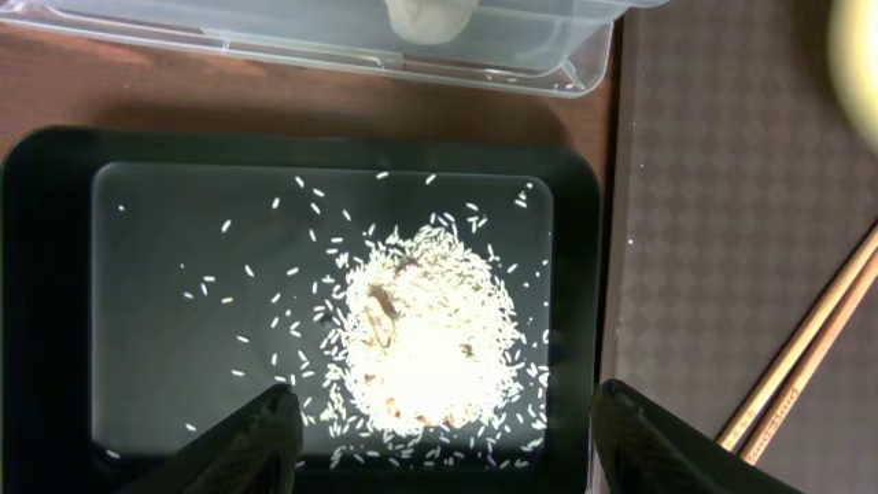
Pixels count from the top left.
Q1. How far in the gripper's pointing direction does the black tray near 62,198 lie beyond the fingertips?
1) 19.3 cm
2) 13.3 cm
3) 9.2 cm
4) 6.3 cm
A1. 2

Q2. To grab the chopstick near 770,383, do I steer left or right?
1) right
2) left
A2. 1

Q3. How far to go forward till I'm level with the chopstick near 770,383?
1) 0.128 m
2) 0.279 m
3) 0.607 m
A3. 1

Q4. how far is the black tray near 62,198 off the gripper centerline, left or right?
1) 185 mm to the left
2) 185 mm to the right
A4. 1

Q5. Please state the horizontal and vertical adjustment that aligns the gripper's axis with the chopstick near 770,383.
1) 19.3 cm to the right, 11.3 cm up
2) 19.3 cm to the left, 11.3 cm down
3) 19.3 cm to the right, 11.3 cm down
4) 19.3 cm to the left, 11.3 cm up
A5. 3

